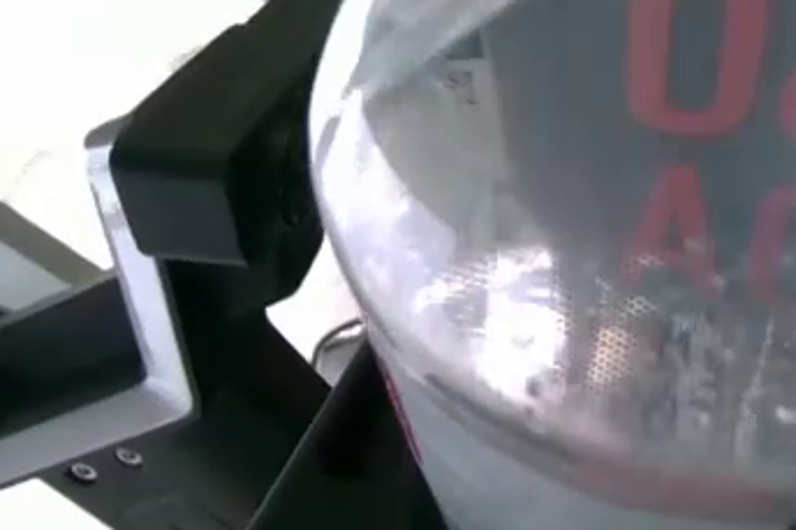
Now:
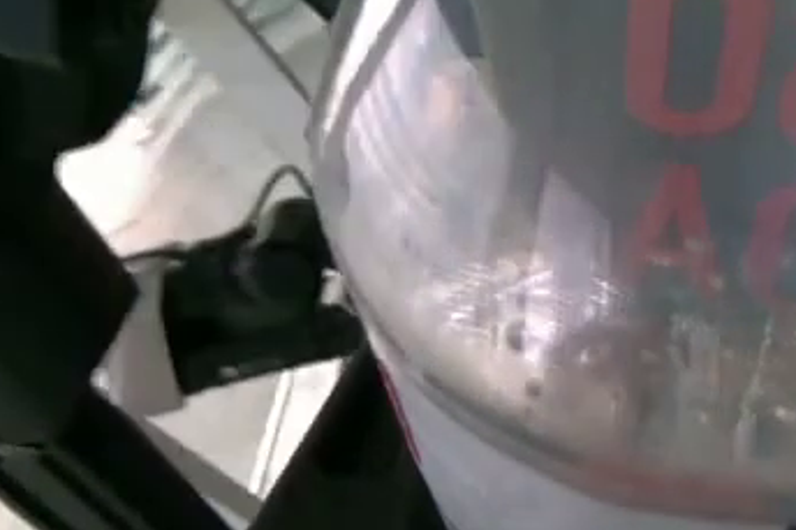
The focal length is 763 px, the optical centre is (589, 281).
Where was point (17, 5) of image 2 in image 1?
[208, 216]
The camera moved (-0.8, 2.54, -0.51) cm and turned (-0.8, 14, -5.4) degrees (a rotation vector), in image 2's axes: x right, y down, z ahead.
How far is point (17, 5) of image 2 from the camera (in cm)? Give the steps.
Match in image 1: (208, 216)
Lens distortion: small
Without the rotation = (208, 216) rotated by (0.8, -14, 5.4) degrees = (-54, 141)
Shift in y = 141 - 5 = 136 px
Pixels from centre = 141 - 281 = -140 px
Depth = (focal length * move down - pixels from centre * move ahead) / shift = (763 * 2.54 - (-140) * (-0.51)) / 136 = (1938.02 - 71.4) / 136 = 1866.62 / 136 = 13.7 cm
